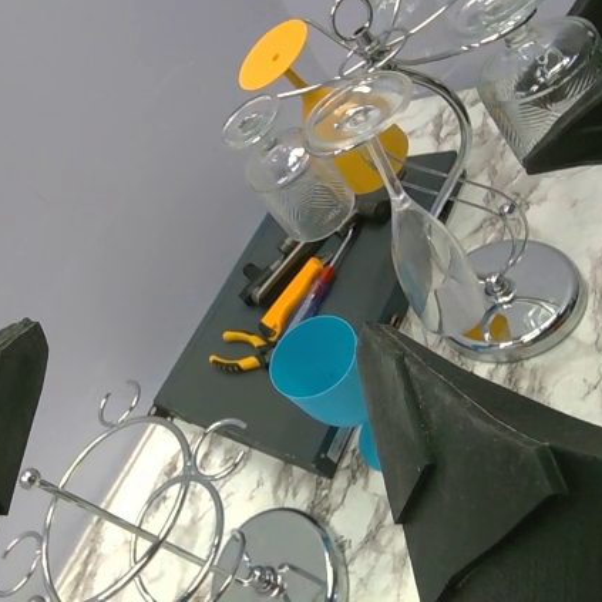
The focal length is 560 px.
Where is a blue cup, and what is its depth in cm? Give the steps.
Pixel: (313, 360)
Opposite edges: (308, 320), (322, 422)
Size in pixels = √((322 - 308)² + (422 - 320)²) = 103 px
Actual size ≈ 9.0 cm
Depth = focal length · actual size / size in pixels = 560 · 9.0 / 103 = 48.9 cm
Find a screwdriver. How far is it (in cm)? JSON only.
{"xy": [323, 282], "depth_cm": 69.4}
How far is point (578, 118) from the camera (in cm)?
30.8
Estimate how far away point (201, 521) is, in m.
0.648
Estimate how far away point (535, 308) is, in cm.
54.3
